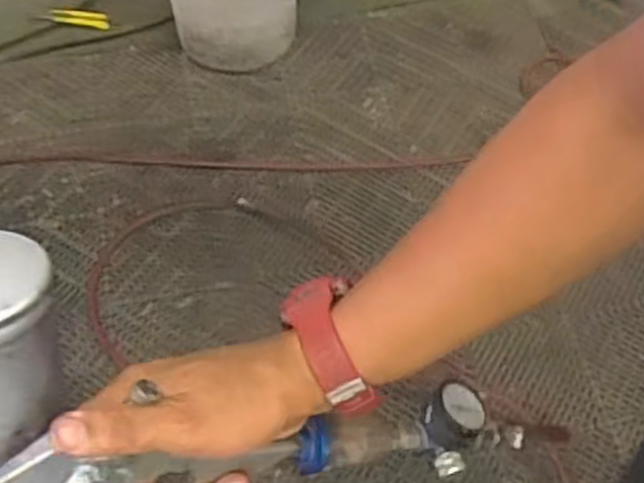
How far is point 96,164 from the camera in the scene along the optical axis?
1.637m

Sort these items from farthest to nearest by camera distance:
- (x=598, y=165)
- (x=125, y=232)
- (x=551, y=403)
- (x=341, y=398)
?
(x=125, y=232)
(x=551, y=403)
(x=341, y=398)
(x=598, y=165)

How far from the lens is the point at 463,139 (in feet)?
5.539

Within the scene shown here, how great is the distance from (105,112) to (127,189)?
8.45 inches

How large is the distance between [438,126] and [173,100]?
571 mm

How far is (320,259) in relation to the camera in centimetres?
155.0

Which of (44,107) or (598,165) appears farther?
(44,107)

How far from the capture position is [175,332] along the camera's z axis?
4.867ft

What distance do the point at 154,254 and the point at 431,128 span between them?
62.8 centimetres

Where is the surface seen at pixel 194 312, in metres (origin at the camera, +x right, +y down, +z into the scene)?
(-0.229, 0.128, 1.501)

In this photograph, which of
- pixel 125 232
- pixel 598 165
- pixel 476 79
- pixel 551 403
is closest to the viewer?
pixel 598 165

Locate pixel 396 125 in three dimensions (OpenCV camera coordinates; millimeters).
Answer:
(160, -249, 1715)

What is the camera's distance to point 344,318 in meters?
0.451

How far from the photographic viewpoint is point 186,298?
151.0 centimetres

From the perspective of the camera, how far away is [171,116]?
1.732 metres

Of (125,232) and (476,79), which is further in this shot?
(476,79)

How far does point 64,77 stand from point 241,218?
0.524 meters

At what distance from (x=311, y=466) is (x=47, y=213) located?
1211 millimetres

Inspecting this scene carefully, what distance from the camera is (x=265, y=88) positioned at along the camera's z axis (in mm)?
1764

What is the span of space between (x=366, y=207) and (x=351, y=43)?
434 mm

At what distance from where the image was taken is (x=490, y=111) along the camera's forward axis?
1737 millimetres

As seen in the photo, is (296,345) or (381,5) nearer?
(296,345)

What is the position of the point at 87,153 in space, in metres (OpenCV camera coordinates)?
(-0.468, -0.178, 1.656)
